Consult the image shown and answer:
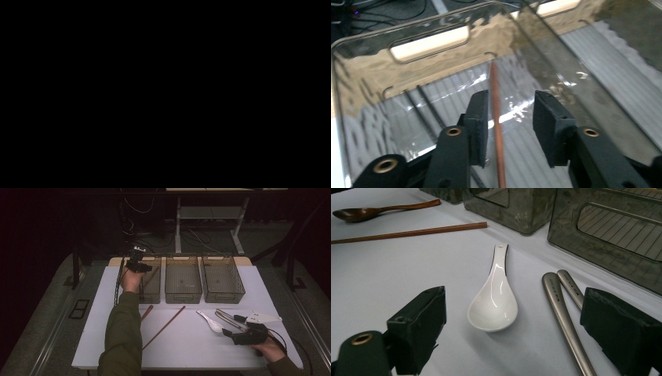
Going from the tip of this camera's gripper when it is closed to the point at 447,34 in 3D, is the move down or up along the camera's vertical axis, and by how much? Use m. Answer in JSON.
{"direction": "up", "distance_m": 0.072}

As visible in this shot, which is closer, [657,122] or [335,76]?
[335,76]

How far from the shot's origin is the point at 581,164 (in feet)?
0.21

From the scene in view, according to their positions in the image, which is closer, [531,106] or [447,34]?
[447,34]

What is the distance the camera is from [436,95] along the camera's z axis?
0.663 ft

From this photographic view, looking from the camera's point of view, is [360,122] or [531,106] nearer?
[360,122]

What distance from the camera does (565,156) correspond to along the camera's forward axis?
0.253 feet

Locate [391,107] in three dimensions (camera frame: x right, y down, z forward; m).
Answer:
(-0.119, 0.015, 0.191)

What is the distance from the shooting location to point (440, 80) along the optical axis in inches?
8.32

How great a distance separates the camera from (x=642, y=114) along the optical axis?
0.21 metres

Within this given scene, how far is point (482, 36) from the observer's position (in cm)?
20.6

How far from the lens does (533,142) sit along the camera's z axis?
0.607 feet

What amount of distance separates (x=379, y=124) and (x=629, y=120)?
213 millimetres

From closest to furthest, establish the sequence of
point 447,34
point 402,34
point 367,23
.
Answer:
point 402,34 < point 447,34 < point 367,23

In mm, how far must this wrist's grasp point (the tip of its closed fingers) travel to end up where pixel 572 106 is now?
58

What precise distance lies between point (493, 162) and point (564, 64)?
0.392 ft

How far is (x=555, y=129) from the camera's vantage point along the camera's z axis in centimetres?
7.4

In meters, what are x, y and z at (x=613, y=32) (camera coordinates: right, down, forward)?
(0.188, -0.099, 0.270)

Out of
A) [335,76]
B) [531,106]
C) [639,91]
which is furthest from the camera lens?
[639,91]

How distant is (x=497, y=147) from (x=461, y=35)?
0.13 meters

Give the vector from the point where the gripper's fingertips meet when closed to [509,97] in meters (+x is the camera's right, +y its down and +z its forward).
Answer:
(0.006, -0.003, 0.094)

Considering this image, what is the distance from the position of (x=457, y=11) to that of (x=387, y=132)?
140 millimetres

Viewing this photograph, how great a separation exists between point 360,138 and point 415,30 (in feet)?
0.34

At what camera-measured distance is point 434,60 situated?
200 mm

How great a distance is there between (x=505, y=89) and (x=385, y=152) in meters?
0.14

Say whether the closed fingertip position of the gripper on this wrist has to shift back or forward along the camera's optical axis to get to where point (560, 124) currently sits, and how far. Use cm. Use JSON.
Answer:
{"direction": "back", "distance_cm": 4.0}

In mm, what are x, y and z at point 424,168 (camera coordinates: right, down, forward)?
(-27, 28, 63)
